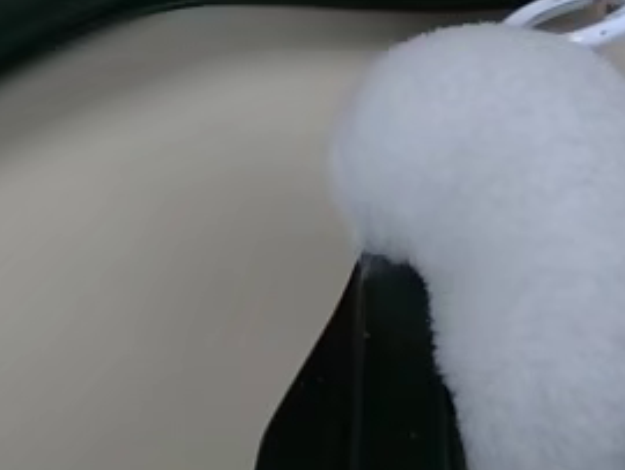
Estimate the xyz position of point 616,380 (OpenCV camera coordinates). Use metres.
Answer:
(0.021, 0.010, 0.062)

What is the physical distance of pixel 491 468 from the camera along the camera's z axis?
0.062 metres

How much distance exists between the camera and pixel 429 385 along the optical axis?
6.6 centimetres

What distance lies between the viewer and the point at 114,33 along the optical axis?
13.3cm

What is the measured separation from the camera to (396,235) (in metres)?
0.076

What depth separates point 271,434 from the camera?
0.218ft

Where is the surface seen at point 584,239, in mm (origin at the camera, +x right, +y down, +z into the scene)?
(20, 0, 65)

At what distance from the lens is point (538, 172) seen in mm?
67

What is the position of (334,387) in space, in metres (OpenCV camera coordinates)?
(0.002, 0.011, 0.069)

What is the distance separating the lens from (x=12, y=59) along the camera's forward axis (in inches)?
4.96

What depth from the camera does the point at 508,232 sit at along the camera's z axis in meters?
0.067

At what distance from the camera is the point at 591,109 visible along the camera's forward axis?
0.070 meters
